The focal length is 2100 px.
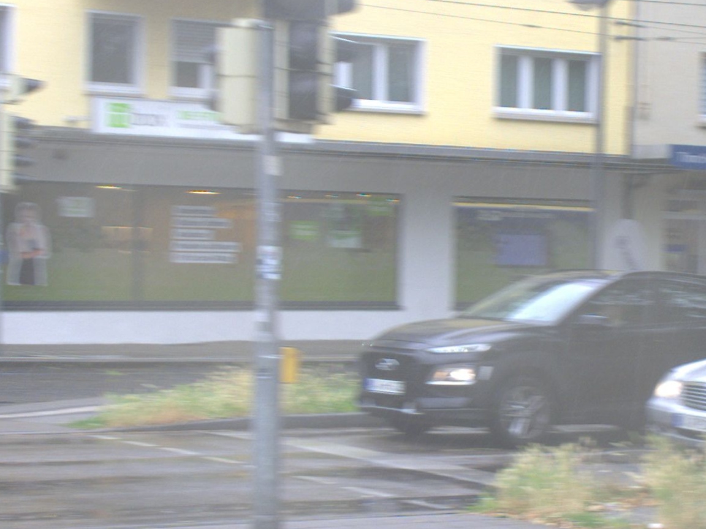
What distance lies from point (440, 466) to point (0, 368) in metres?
13.1

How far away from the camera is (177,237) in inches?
1595

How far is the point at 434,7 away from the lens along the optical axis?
37.5 meters

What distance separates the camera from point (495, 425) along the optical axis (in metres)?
17.6

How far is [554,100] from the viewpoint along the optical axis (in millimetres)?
39469

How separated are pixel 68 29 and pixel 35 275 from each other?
3954 mm

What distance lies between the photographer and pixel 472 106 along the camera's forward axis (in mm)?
38015

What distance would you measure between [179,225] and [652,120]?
366 inches

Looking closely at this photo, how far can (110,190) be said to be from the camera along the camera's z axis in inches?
1565

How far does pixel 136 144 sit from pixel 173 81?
2118 mm

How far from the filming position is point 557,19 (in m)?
39.0

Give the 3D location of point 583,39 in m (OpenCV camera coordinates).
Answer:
(4.32, -4.18, 39.32)

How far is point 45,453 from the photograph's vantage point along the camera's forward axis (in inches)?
639

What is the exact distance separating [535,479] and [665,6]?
2816cm

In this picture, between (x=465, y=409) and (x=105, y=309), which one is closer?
(x=465, y=409)

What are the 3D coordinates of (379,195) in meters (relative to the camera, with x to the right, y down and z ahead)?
(0.54, -1.40, 42.84)

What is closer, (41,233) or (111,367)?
(111,367)

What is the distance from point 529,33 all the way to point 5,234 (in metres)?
10.9

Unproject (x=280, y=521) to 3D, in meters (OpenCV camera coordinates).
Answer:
(-0.40, 1.40, 11.43)

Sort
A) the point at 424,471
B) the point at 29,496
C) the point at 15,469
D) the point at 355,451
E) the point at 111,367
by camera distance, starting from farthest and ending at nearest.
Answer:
the point at 111,367 > the point at 355,451 > the point at 424,471 > the point at 15,469 > the point at 29,496

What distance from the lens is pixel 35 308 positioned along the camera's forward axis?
33565mm

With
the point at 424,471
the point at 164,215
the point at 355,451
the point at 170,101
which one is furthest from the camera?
the point at 164,215

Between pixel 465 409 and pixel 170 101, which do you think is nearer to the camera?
pixel 465 409
